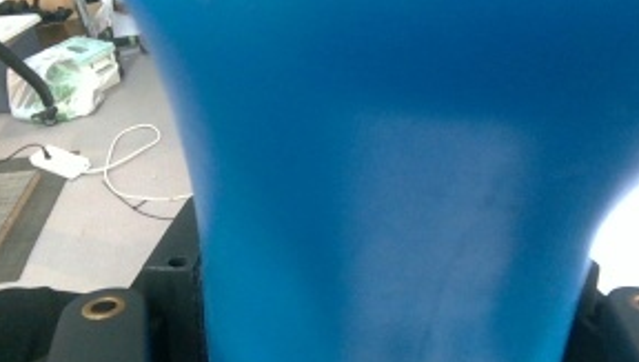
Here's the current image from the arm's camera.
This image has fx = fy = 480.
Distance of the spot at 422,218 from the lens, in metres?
0.053
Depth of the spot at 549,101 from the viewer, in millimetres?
46
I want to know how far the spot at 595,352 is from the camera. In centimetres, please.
7.1
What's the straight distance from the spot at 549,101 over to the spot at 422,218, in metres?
0.017
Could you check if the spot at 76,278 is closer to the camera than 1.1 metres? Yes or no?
no
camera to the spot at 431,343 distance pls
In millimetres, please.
62
